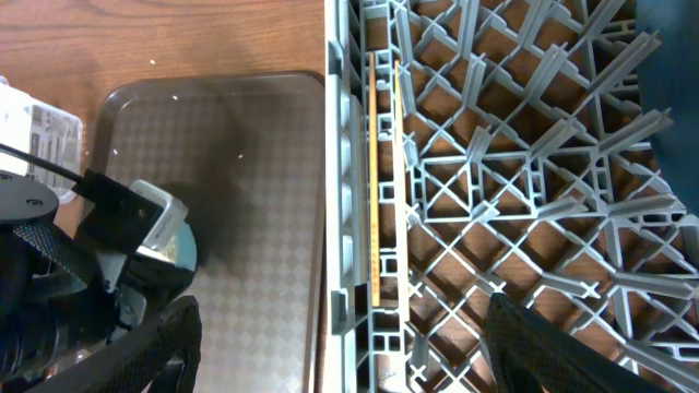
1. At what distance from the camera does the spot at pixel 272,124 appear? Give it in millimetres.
Estimated at 382 mm.
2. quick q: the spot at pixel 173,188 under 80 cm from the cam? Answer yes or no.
yes
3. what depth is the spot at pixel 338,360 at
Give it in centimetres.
Close to 23.6 cm.
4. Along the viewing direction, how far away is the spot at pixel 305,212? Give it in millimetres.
Around 357 mm.
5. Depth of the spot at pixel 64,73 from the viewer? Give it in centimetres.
47.2 cm.
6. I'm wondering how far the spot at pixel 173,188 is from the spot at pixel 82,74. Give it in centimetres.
It comes to 22.4 cm.
